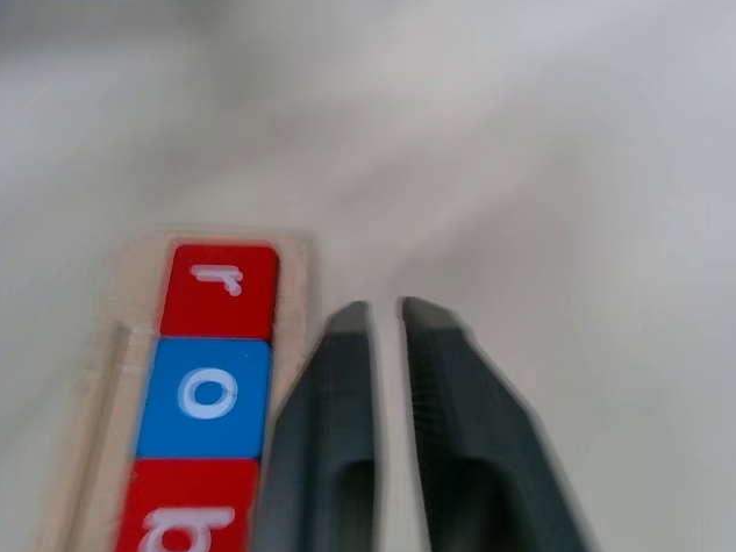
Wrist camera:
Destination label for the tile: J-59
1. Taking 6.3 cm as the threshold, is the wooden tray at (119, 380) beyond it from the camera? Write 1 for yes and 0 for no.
1
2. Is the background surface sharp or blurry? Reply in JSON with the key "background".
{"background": "blurry"}
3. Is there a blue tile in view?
Yes, there is.
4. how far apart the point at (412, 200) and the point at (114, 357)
11 cm
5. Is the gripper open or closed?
Nearly closed, with a narrow gap
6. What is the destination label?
J-59
